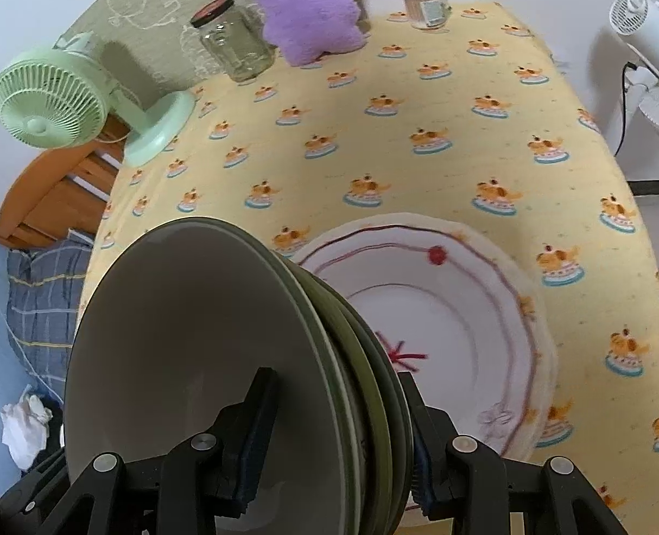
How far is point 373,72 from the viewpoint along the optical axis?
36.4 cm

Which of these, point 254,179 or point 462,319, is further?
point 254,179

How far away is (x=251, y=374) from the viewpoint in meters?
0.120

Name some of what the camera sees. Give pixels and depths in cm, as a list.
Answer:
- yellow tablecloth (444, 85): 31.7 cm

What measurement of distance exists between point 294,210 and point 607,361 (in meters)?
0.301

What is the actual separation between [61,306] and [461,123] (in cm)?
111.7

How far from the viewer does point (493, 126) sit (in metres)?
0.276

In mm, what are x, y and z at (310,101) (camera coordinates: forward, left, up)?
(381, 24, 208)

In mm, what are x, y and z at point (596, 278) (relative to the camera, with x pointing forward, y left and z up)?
(196, -204, -3)

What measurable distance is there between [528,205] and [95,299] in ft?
0.957

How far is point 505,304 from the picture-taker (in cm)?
17.4

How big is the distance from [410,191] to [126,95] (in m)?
0.506

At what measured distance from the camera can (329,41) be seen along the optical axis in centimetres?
38.0

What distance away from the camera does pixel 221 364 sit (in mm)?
126

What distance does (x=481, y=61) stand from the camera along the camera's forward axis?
1.031ft

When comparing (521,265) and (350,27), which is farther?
(350,27)

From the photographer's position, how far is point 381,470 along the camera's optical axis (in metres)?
0.069

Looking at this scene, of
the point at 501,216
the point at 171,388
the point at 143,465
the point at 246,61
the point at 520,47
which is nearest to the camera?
the point at 143,465
